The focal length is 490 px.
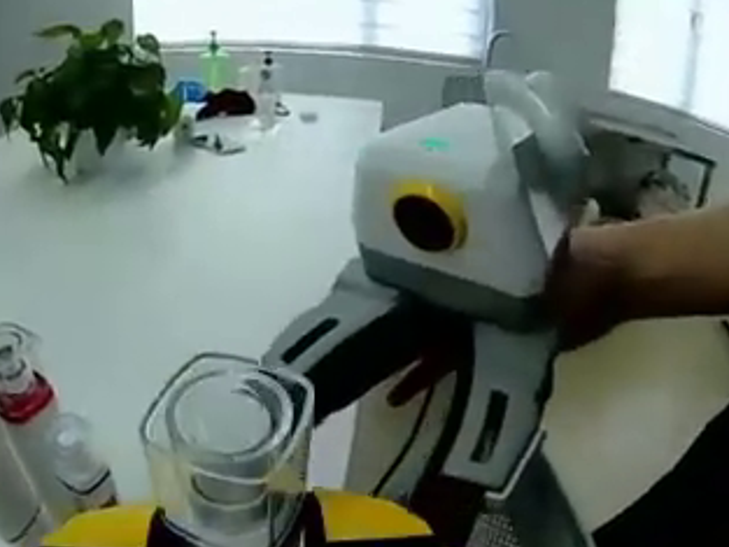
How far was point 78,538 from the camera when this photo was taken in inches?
3.15

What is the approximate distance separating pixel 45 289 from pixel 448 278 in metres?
0.58

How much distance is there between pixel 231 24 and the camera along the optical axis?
2.16 metres

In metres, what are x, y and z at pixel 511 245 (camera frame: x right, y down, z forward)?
(0.047, -0.009, 0.152)

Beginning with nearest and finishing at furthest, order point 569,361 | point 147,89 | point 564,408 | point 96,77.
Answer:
point 96,77 < point 147,89 < point 564,408 < point 569,361

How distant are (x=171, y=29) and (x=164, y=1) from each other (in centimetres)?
15.8

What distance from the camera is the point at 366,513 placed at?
9.7 cm

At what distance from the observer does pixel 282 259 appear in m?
0.69

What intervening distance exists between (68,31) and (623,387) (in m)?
2.12

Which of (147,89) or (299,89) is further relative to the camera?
(299,89)

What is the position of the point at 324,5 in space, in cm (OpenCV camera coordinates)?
(-12.4, -128.3, 212.8)

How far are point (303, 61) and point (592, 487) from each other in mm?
2142

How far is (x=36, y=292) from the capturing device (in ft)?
1.78

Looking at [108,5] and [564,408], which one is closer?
[564,408]

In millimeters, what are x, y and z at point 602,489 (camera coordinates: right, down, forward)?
(787, 649, 1311)

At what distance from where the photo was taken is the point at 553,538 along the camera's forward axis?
20.4cm

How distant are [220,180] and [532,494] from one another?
864 mm

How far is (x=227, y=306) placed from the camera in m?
0.58

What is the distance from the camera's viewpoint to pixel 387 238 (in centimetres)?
17.6

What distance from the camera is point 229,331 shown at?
539mm

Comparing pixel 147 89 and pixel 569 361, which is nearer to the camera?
pixel 147 89

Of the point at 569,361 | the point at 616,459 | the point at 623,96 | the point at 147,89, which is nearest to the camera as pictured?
the point at 147,89

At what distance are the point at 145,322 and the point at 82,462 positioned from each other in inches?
12.19
